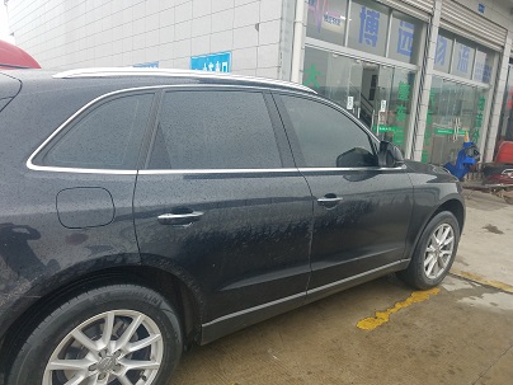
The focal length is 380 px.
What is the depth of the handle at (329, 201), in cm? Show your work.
Edges: (316, 201), (342, 200)
Real span ≈ 14.9 cm
Span in the image = √((342 − 316)² + (201 − 200)²) = 26 px
Distance from the camera = focal length × real span ÷ span in the image = 380 × 14.9 ÷ 26 = 217.8 cm
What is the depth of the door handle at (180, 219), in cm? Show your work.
Edges: (157, 218), (203, 215)
Real span ≈ 20.0 cm
Span in the image = √((203 − 157)² + (218 − 215)²) = 46 px
Distance from the camera = focal length × real span ÷ span in the image = 380 × 20.0 ÷ 46 = 165.2 cm
